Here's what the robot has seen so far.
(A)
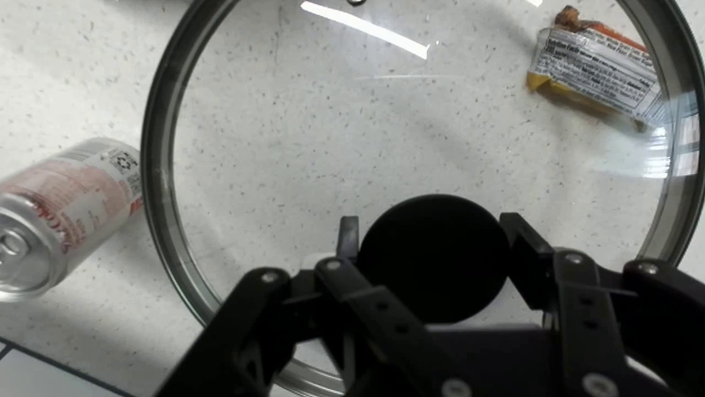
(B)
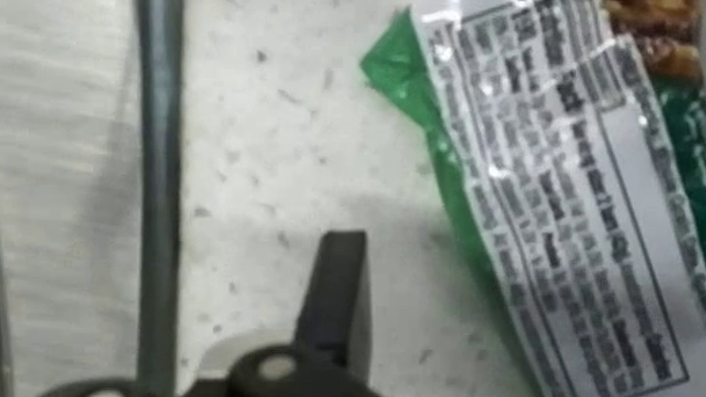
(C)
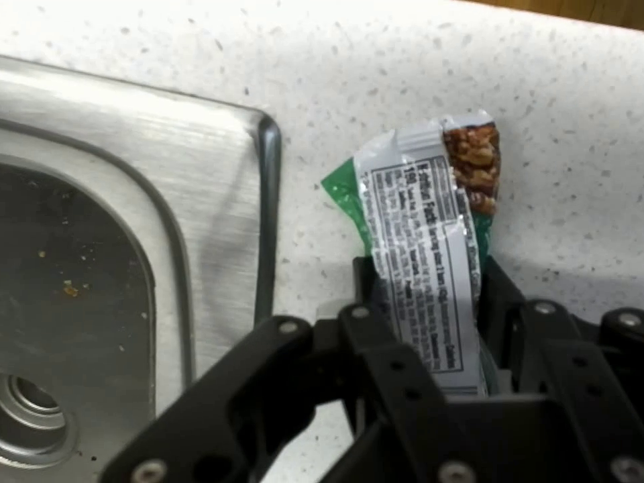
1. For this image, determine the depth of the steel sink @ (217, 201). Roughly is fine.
Its depth is about 18 cm.
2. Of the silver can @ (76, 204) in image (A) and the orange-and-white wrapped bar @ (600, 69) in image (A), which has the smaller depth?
Should be the silver can.
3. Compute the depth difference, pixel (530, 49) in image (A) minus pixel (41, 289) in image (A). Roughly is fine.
Depth difference is 6 cm.
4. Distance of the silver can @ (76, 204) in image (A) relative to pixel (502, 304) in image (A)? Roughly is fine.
I'd say 31 cm.
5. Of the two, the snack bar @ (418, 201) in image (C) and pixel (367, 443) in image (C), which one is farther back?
the snack bar @ (418, 201) in image (C)
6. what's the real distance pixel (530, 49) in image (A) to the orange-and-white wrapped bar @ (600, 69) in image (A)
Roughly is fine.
4 cm
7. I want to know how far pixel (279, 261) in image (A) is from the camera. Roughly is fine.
The depth is 31 cm.
